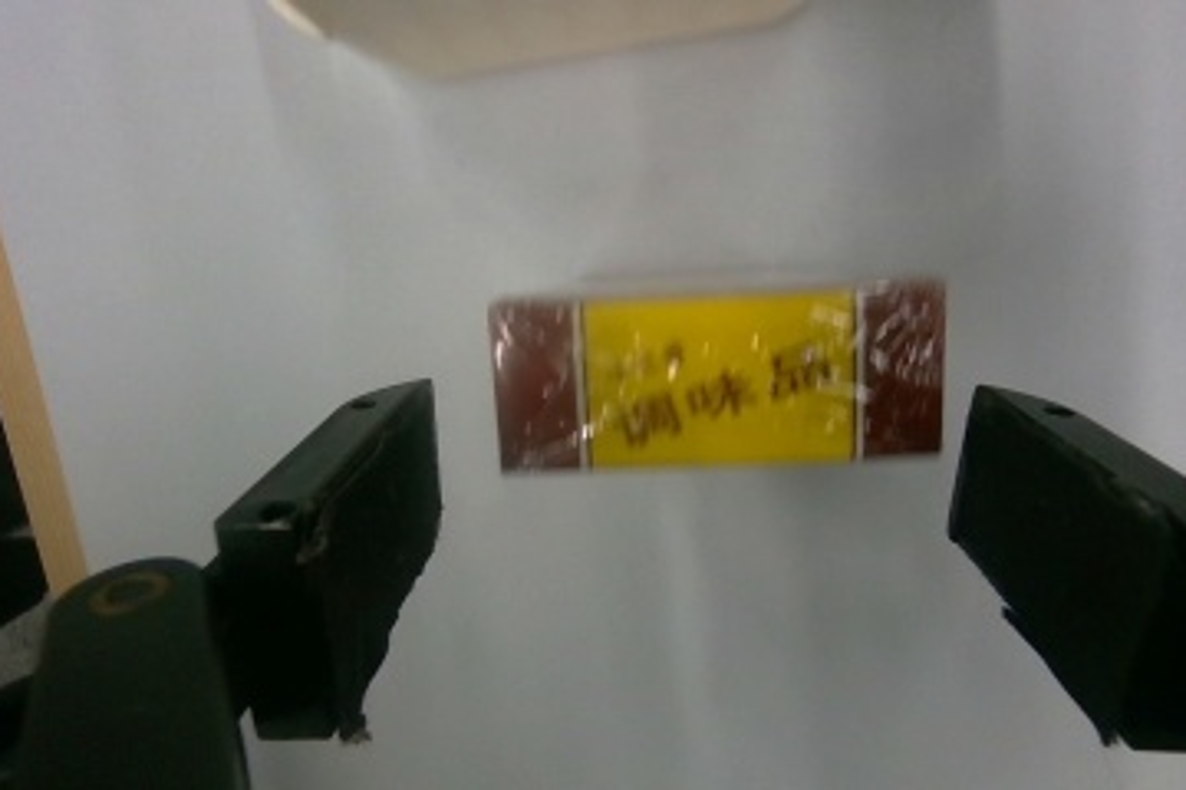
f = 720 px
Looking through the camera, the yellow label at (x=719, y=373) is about 3.7 in away.
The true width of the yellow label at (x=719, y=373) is 0.9 in.
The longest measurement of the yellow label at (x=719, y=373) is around 1.4 in.
